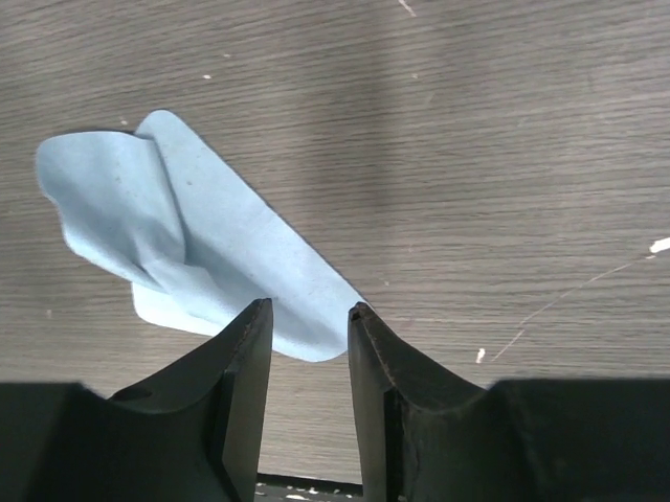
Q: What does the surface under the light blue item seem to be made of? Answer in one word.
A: Wood
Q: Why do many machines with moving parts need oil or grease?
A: Oil or grease reduces friction and wear between the parts that rub together.
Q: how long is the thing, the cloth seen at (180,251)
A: approx. 151 mm
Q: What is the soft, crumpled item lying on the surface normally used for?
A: Wiping and cleaning
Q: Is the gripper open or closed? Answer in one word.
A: Open
